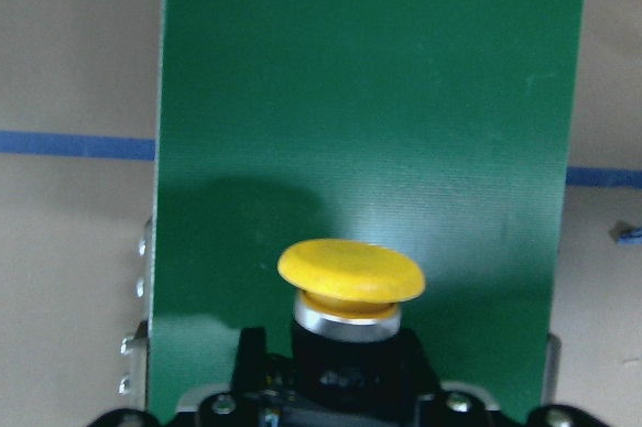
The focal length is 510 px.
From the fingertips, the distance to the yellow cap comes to 4.0 centimetres.
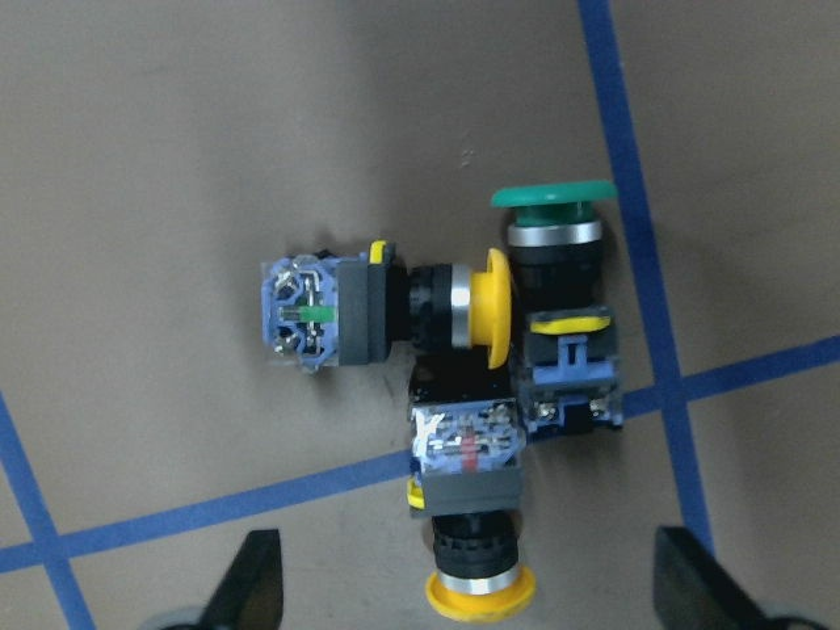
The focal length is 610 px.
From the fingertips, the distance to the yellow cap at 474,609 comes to 5.8 centimetres.
